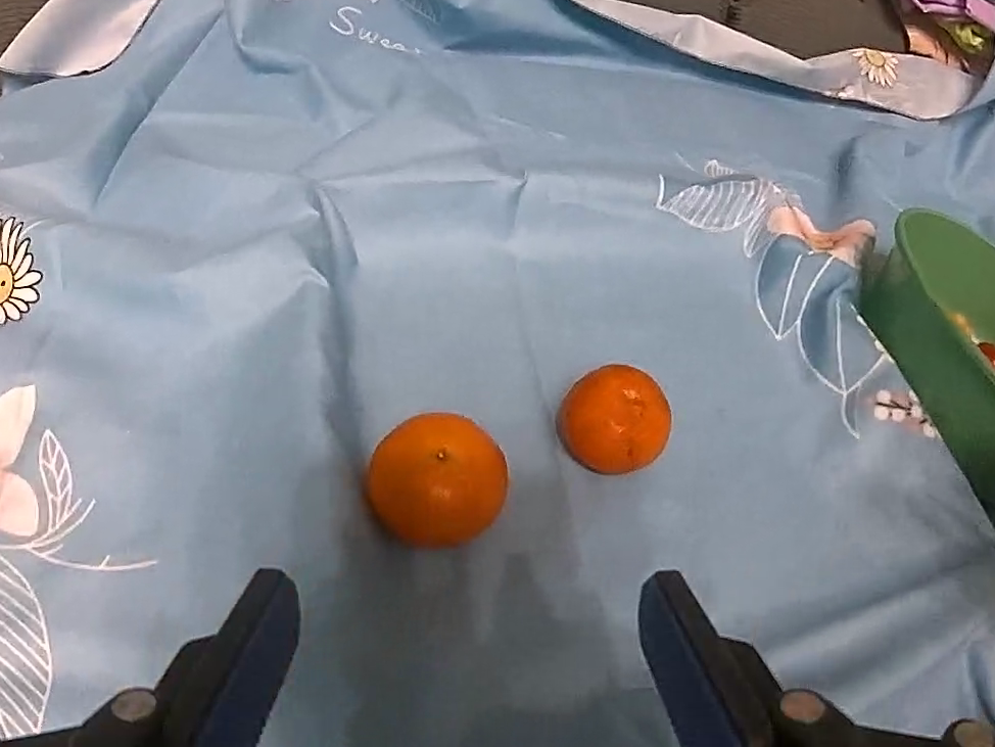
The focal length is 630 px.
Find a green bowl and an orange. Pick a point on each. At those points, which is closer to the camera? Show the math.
Green bowl: pixel (942, 272), depth ≈ 33.9 cm
Orange: pixel (436, 479), depth ≈ 19.2 cm
Depths: 19.2 < 33.9
Closer to the camera: orange
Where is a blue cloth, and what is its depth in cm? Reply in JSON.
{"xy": [351, 180], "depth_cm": 28.8}
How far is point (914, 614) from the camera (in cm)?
19.5
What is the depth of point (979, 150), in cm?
54.8
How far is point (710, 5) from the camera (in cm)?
52.3
